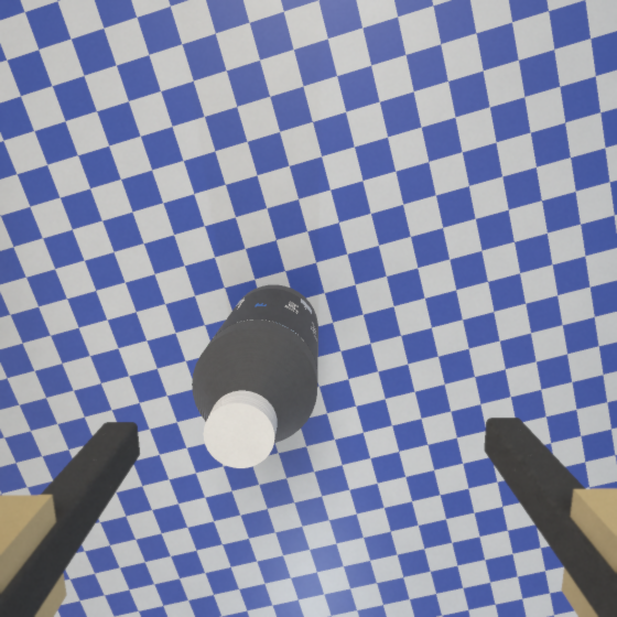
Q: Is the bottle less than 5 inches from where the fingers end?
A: yes
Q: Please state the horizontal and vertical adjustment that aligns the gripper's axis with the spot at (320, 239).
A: right by 0.3 inches; up by 1.3 inches
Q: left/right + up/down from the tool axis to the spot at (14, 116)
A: left by 8.0 inches; up by 4.6 inches
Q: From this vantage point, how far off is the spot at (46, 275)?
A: 14.2 inches
